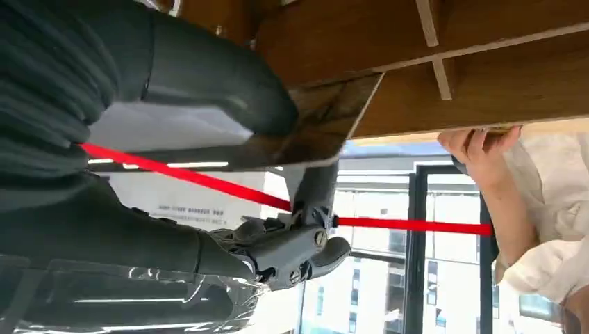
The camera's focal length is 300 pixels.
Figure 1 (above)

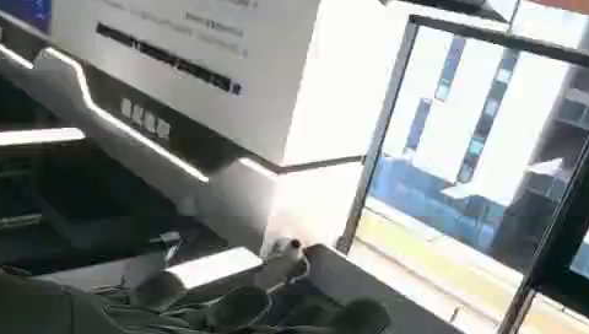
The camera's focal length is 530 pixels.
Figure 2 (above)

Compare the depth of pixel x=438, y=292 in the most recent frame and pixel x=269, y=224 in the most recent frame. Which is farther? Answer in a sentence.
Depth comparison of pixel x=438, y=292 in the most recent frame and pixel x=269, y=224 in the most recent frame: the farther is pixel x=438, y=292 in the most recent frame.
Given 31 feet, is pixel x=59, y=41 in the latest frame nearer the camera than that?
Yes
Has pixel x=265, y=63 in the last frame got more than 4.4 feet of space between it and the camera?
Yes
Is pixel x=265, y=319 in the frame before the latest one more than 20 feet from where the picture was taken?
No
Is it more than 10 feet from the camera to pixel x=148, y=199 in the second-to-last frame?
Yes
